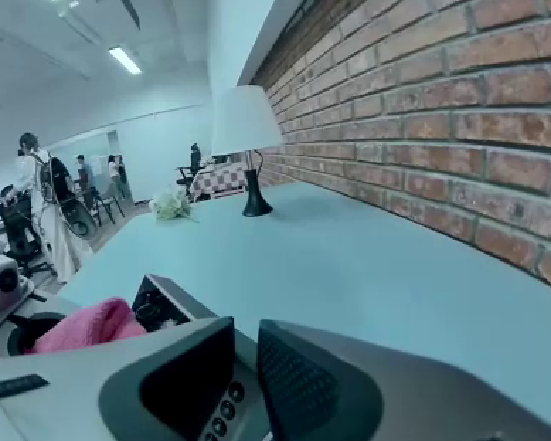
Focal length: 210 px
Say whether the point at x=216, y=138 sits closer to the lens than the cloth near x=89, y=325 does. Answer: no
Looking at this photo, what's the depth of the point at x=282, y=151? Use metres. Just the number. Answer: 1.167
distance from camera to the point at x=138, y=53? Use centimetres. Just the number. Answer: 272.6
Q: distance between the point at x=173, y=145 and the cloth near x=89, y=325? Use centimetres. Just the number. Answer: 491.5
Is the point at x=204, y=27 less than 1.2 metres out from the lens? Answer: no
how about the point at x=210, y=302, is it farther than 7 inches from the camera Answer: yes
